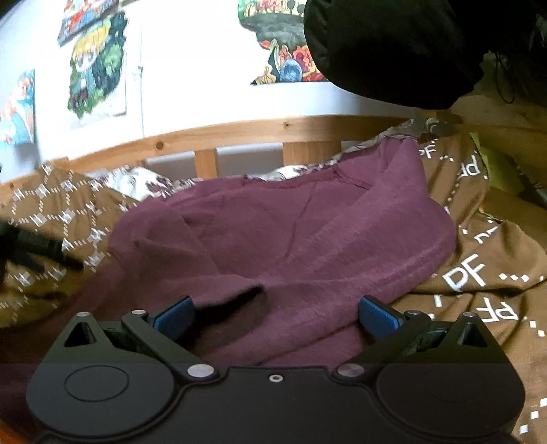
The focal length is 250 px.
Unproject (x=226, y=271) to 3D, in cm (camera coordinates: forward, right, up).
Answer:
(25.8, -5.3, -3.6)

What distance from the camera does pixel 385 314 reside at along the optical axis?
0.341 ft

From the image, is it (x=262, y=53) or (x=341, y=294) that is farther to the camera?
(x=262, y=53)

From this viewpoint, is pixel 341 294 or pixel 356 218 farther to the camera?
pixel 356 218

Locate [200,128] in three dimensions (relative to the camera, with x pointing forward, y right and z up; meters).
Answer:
(0.502, -0.168, 0.233)

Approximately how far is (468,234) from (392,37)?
0.723 ft

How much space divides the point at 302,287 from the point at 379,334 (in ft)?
0.320

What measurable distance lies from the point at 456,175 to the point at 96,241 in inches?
20.83

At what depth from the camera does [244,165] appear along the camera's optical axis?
1.776 feet

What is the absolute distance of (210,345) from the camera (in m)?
0.170

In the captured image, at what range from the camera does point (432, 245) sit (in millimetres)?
185

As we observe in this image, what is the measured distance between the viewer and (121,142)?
1.924 ft

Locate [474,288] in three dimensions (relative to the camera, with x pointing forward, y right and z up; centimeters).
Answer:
(13.5, 13.4, -3.6)

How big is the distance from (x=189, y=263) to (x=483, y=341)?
0.274 metres

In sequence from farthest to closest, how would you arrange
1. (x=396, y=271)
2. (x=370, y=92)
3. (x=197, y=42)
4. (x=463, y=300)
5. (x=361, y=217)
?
(x=197, y=42), (x=370, y=92), (x=361, y=217), (x=396, y=271), (x=463, y=300)

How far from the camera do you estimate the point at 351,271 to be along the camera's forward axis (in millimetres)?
199

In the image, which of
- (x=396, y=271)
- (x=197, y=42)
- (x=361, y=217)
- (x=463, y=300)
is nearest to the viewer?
(x=463, y=300)

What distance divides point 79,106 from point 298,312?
0.879 meters

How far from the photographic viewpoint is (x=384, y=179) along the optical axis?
0.266 meters

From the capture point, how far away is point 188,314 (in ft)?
0.396

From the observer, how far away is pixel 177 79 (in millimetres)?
521

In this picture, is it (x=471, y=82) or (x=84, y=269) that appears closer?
(x=471, y=82)

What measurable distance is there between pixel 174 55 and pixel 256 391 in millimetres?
718
